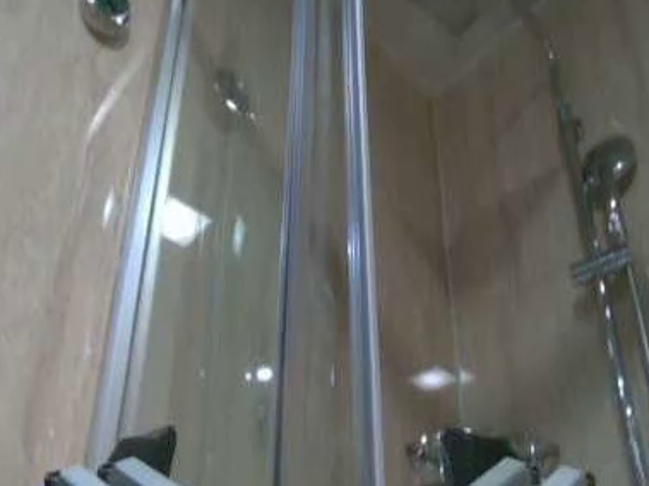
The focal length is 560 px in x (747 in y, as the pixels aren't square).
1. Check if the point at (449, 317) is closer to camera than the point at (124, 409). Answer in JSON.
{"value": false}
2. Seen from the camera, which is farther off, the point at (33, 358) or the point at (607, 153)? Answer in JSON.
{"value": "point at (607, 153)"}
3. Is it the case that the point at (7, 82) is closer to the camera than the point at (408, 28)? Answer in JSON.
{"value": true}
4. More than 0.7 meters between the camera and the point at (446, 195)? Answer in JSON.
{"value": true}
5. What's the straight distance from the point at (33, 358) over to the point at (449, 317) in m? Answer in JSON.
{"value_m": 0.98}
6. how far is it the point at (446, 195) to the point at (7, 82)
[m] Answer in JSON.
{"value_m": 1.09}
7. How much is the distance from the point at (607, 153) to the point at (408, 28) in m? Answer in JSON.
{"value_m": 0.57}
